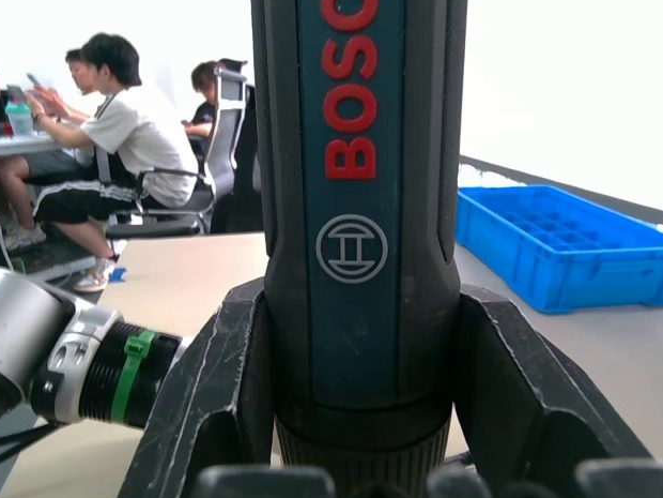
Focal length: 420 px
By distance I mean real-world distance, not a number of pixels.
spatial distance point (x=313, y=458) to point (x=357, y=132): 0.060 metres
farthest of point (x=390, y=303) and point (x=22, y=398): point (x=22, y=398)
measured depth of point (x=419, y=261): 0.067 metres
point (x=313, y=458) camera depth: 0.079 metres
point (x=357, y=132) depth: 0.062 metres
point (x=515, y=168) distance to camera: 1.069 metres
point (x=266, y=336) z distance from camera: 0.077 metres
